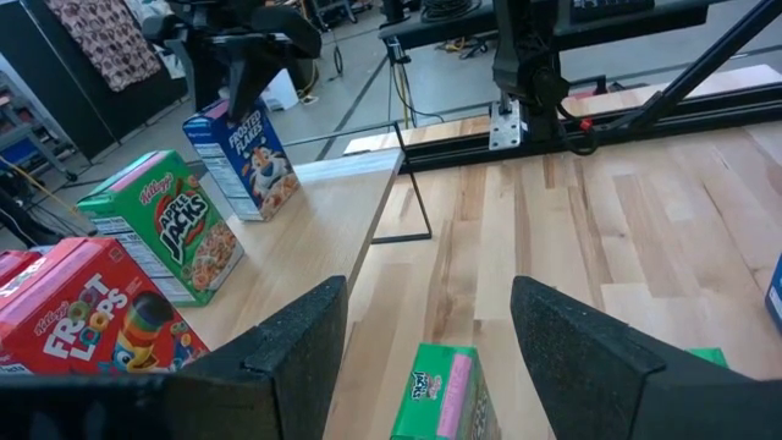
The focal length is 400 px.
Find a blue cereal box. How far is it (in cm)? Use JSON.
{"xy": [237, 147], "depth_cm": 39.6}
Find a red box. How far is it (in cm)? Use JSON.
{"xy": [15, 258], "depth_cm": 23.9}
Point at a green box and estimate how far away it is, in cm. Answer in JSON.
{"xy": [446, 410], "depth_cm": 23.6}
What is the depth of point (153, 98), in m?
5.304
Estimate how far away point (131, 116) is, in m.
5.007
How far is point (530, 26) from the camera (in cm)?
53.1
